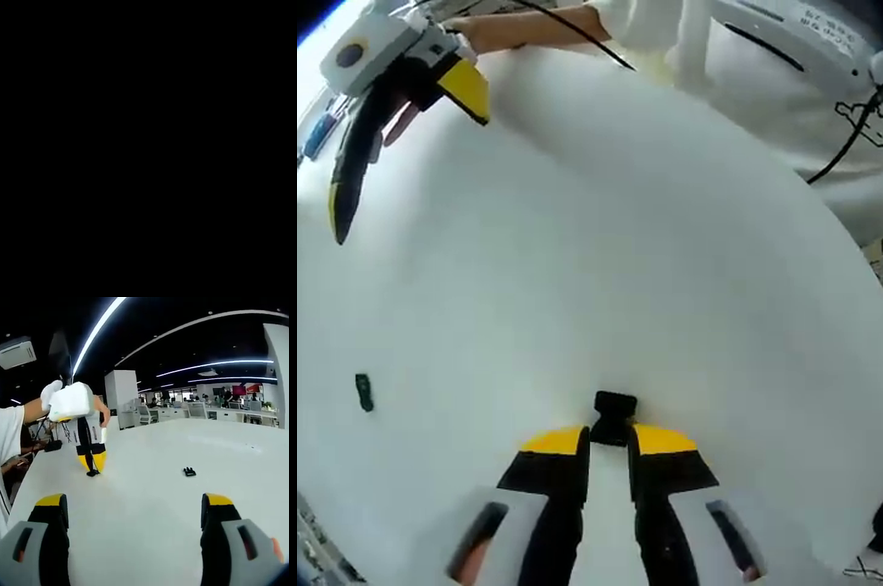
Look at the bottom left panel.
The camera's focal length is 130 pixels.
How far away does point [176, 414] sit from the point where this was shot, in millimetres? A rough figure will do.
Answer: 2858 mm
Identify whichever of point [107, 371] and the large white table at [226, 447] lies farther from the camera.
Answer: point [107, 371]
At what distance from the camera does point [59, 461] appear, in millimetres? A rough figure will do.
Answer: 358 mm
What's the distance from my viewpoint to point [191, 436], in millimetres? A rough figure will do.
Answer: 508 mm
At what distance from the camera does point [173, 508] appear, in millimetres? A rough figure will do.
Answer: 157 mm
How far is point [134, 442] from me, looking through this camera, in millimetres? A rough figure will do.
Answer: 495 mm
